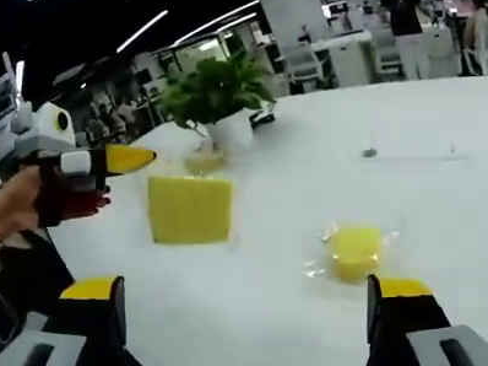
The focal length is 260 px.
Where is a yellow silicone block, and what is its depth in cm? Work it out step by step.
Position in the image: (189, 209)
Endpoints: (148, 210), (231, 210)
Size in the image = 231 − 148 = 83 px
Actual size ≈ 8.0 cm
Distance = focal length × actual size / size in the image = 260 × 8.0 / 83 = 25.1 cm
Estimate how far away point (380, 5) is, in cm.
215.0
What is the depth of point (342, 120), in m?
0.784
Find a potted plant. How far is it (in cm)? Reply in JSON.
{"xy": [213, 96], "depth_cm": 69.4}
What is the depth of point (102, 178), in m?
0.248
